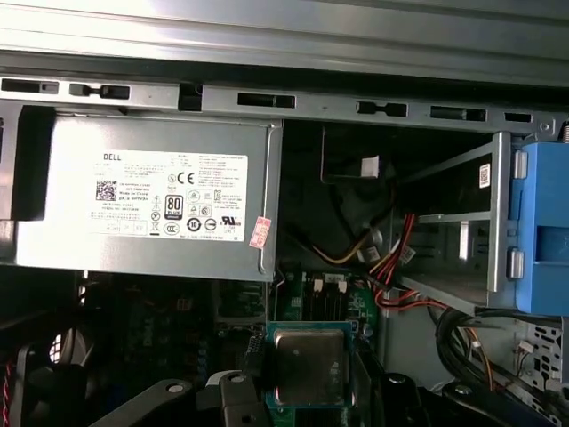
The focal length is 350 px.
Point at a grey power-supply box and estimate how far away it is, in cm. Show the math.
Location: (156, 195)
Opposite edges: (47, 187), (278, 201)
Size in pixels = √((278 - 47)² + (201 - 187)²) = 231 px
Physical size ≈ 11.4 cm
Distance from the camera = focal length × physical size / size in pixels = 350 × 11.4 / 231 = 17.3 cm
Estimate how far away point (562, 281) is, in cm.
16.3
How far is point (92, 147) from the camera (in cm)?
17.3
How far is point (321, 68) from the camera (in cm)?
16.2
